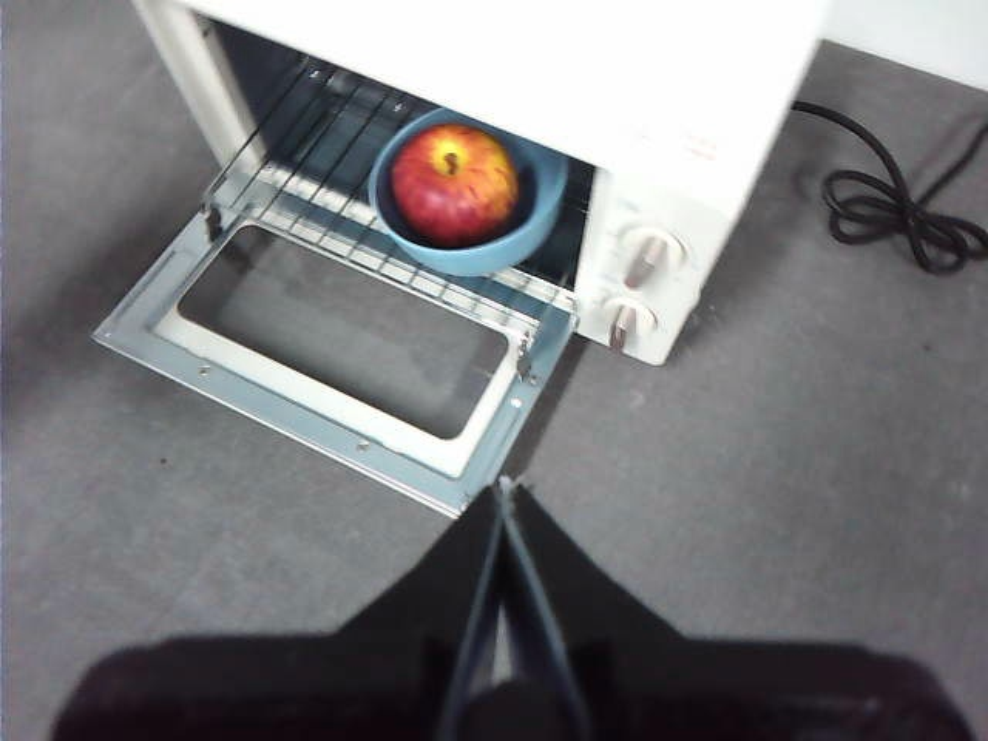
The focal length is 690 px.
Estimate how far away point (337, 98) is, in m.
0.55
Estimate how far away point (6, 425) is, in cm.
48.9
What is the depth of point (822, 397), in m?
0.50
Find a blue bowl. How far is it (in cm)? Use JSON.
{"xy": [544, 169], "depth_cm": 42.2}
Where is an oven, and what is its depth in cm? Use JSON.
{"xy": [283, 304], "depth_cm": 53.5}
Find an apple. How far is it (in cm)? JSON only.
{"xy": [454, 178], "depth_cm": 39.9}
